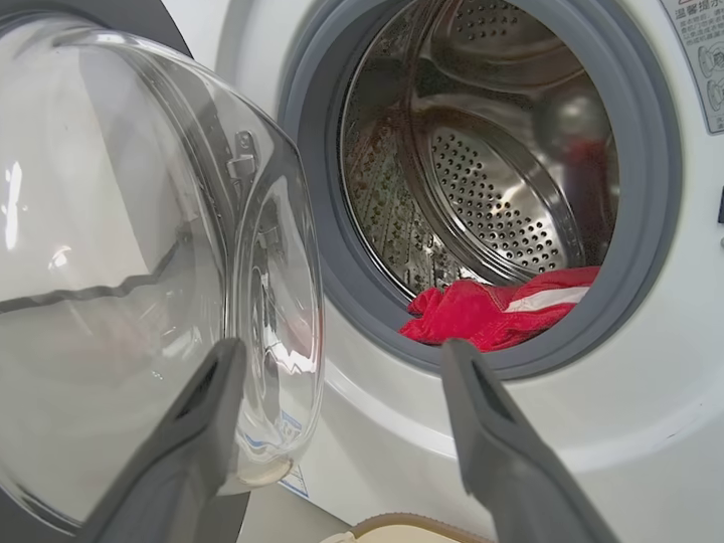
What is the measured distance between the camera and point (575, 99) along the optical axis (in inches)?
25.56

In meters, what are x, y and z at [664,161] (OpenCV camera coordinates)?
(0.170, -0.062, 0.295)

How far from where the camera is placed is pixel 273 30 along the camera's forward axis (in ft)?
1.437

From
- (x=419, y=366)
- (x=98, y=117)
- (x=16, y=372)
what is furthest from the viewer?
(x=419, y=366)

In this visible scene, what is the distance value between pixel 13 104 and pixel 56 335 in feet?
0.316

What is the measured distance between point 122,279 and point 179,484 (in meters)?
0.177

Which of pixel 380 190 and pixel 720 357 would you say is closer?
pixel 720 357

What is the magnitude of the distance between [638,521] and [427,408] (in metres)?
0.193

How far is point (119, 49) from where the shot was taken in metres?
0.255

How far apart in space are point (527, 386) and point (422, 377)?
10.3cm

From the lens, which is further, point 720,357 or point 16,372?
point 720,357

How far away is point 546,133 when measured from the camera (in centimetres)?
69.0

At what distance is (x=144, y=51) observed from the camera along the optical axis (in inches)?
10.54

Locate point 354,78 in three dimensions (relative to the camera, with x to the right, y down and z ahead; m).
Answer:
(-0.009, -0.188, 0.500)

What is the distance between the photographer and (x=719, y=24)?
10.24 inches

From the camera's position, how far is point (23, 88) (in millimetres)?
201

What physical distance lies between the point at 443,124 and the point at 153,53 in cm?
57.8

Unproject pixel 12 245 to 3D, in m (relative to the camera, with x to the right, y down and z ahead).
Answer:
(-0.136, -0.010, 0.182)

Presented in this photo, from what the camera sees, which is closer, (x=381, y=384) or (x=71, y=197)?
(x=71, y=197)

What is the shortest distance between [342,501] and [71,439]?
19.69 inches

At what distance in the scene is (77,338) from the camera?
0.658 ft

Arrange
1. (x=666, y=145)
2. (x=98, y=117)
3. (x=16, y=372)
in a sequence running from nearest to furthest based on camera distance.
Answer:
1. (x=16, y=372)
2. (x=98, y=117)
3. (x=666, y=145)

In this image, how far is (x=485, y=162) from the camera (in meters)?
0.766
